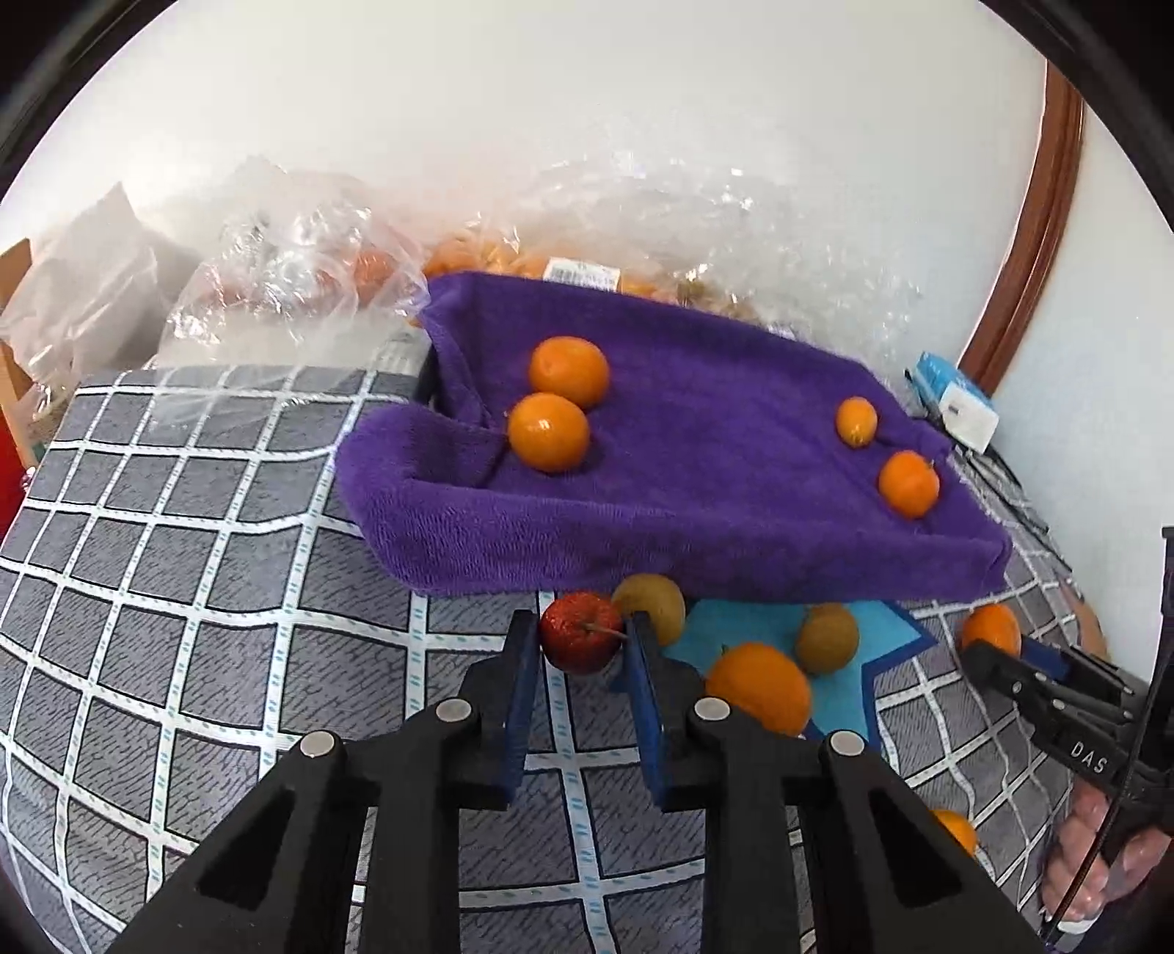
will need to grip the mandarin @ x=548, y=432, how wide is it 3.3 centimetres
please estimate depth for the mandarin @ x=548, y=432 16.9 centimetres
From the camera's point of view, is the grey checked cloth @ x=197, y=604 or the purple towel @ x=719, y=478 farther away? The purple towel
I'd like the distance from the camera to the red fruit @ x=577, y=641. 11.0 centimetres
